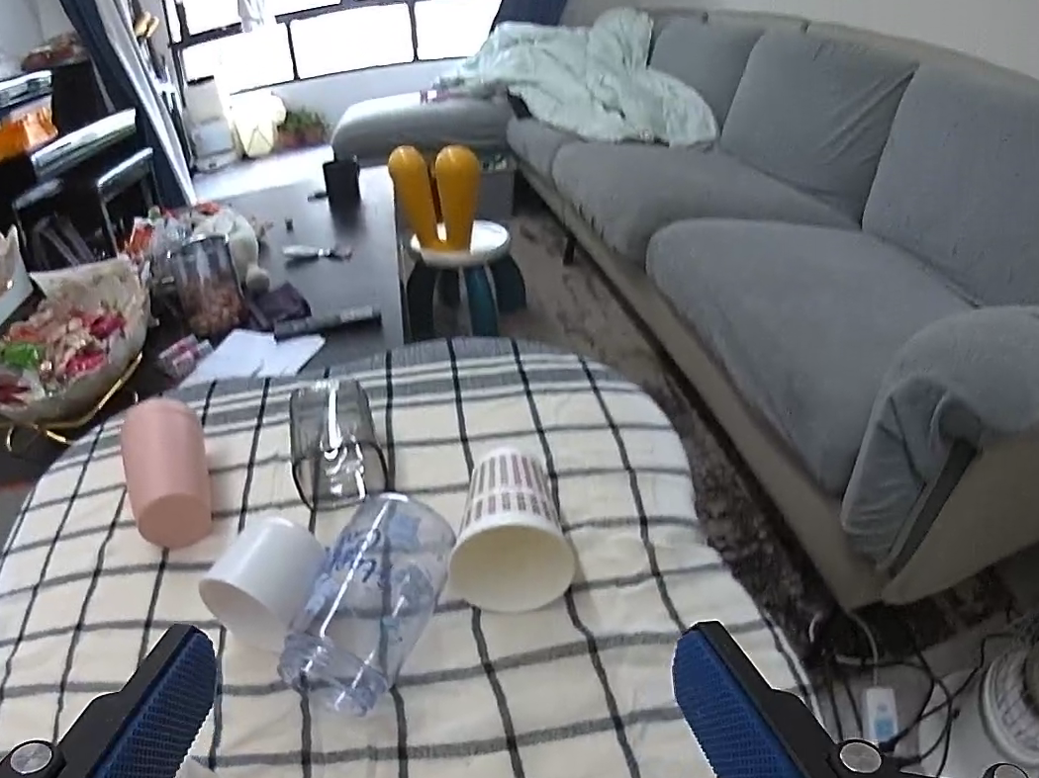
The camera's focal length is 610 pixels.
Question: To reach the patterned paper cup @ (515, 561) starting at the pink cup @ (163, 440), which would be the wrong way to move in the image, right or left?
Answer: left

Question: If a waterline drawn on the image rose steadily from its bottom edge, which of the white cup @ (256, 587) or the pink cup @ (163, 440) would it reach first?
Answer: the white cup

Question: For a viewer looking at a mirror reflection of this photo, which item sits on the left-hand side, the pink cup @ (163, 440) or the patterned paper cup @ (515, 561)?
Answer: the patterned paper cup

